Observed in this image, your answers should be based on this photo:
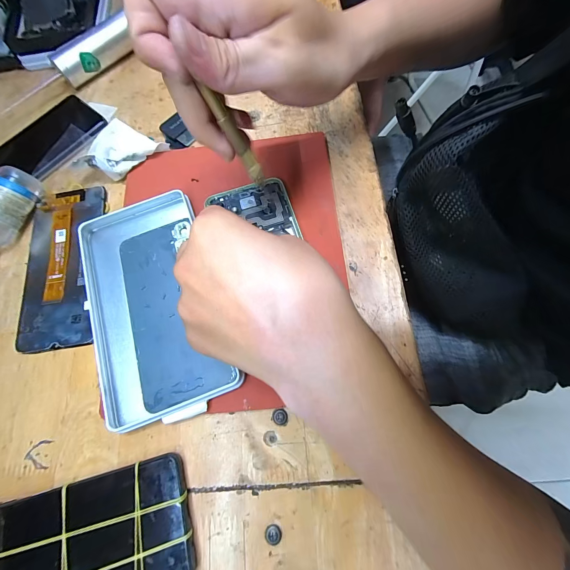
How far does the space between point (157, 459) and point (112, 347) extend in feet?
0.30

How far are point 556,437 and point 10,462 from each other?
1316 mm

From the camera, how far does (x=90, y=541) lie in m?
0.18

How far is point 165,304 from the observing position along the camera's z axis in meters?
0.24

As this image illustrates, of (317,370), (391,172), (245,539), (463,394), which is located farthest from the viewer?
(391,172)

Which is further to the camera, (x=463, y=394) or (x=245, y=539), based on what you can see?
(x=463, y=394)

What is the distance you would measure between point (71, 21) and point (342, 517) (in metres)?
0.57

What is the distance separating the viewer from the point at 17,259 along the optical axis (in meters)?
0.27

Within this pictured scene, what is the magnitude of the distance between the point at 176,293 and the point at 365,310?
0.515ft

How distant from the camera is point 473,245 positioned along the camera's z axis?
0.27 meters

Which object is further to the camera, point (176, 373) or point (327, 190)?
point (327, 190)

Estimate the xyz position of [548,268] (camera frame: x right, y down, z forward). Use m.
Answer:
(0.226, -0.014, 0.244)

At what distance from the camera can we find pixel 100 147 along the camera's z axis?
298 millimetres

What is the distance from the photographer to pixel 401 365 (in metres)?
0.22

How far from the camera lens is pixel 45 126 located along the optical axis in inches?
12.70

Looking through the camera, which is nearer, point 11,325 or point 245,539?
point 245,539

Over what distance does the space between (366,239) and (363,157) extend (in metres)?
0.09

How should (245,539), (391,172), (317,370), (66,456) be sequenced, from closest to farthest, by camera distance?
(317,370)
(245,539)
(66,456)
(391,172)

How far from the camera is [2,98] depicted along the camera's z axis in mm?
348

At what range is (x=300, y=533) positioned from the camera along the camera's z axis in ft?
0.61

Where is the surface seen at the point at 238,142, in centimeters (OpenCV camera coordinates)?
(-3.0, -9.1, 18.1)

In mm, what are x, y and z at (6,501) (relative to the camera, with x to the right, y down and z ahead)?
(-199, 155, 204)

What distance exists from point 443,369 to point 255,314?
0.27m
